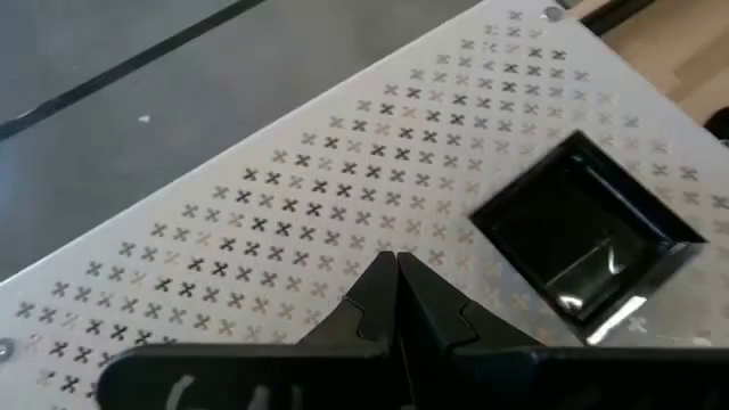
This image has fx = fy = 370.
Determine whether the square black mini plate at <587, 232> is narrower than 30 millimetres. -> No.
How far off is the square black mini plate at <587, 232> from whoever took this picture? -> Around 14.8 centimetres.
